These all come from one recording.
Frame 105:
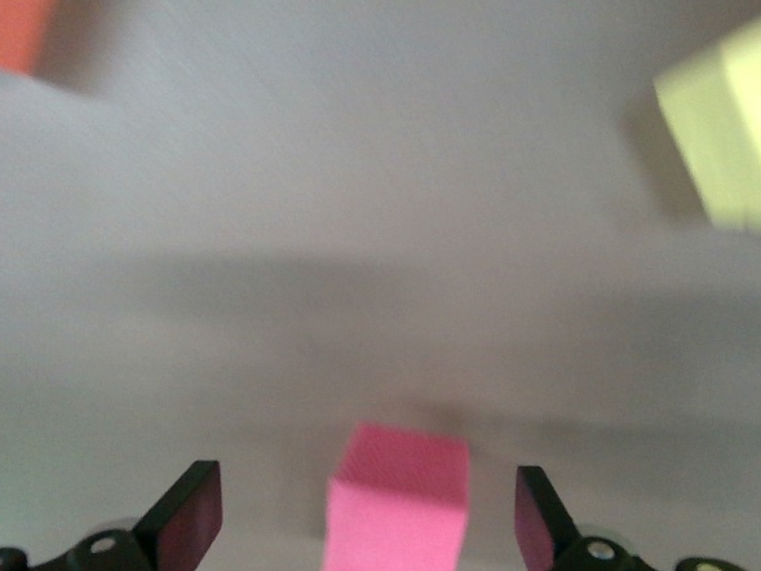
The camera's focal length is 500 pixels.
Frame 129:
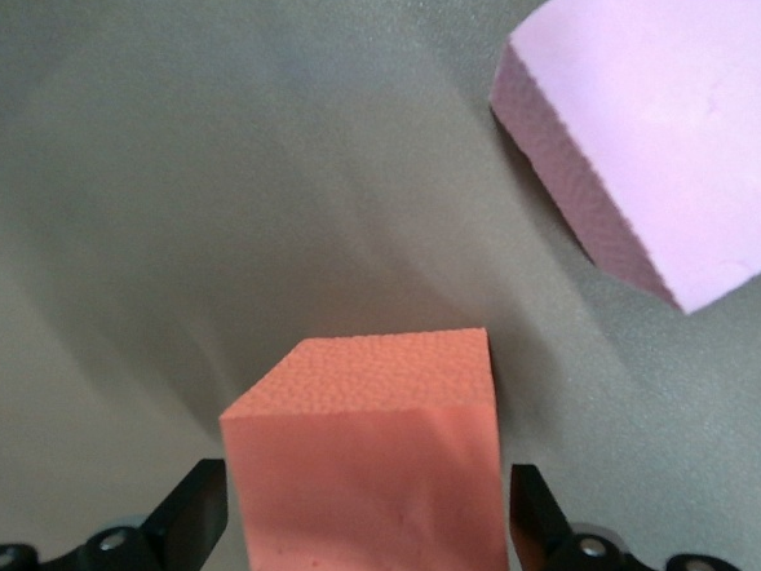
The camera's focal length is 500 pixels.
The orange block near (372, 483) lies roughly 6 centimeters from the fingertips.
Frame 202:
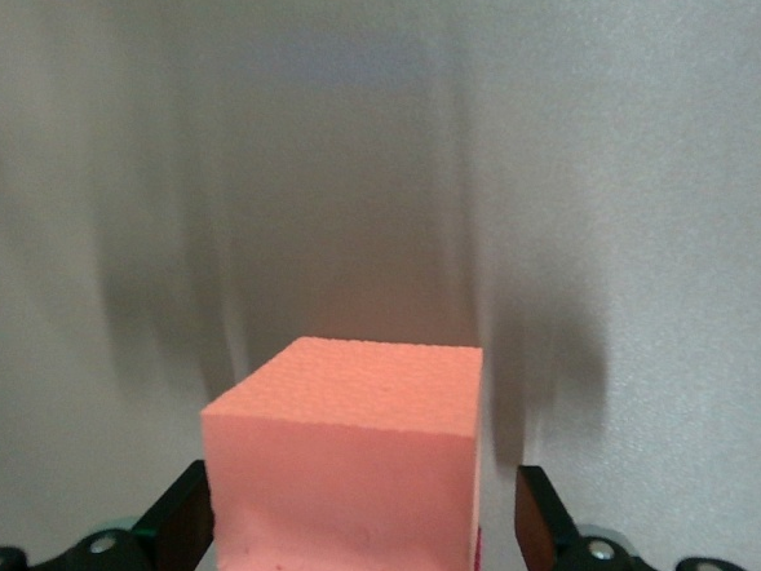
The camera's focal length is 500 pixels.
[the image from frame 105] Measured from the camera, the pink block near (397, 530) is 21 centimeters away.
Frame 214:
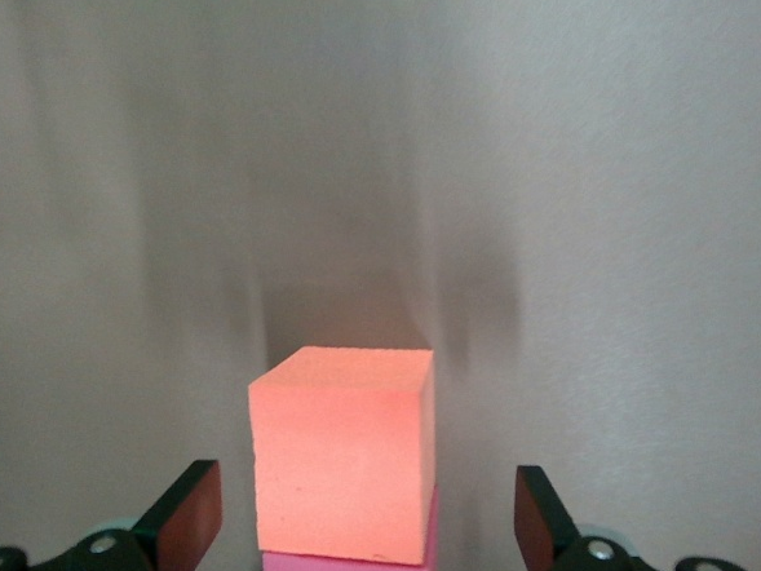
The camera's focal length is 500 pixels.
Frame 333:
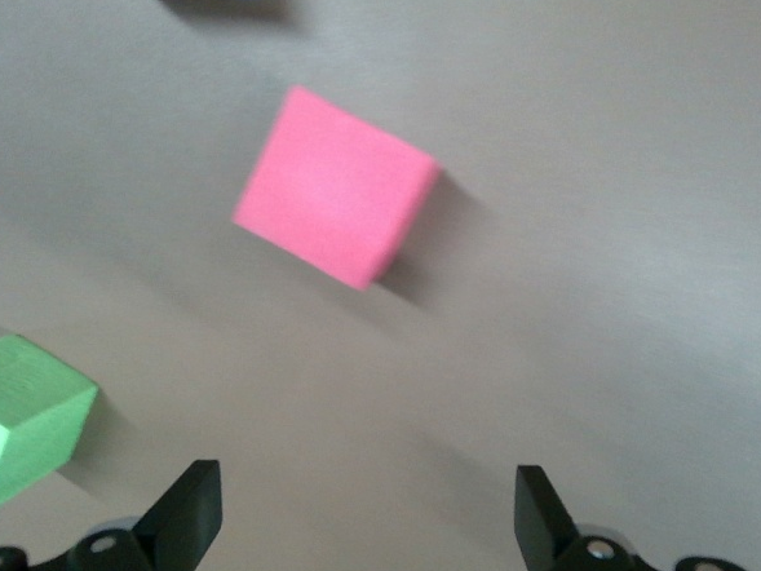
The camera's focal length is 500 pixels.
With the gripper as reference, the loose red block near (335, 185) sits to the left.
